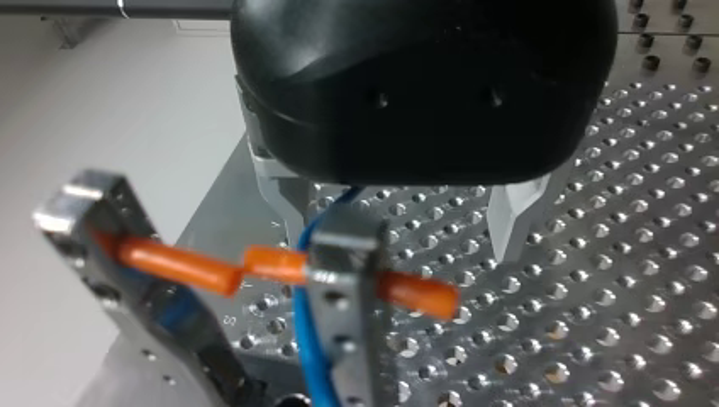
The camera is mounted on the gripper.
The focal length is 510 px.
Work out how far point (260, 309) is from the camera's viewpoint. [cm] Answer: 24.1 centimeters
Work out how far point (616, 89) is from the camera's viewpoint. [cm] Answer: 33.1 centimeters
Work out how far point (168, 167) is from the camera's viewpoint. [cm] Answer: 143.7 centimeters
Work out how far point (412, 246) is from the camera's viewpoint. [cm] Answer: 25.7 centimeters
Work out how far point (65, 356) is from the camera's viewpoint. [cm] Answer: 104.0 centimeters
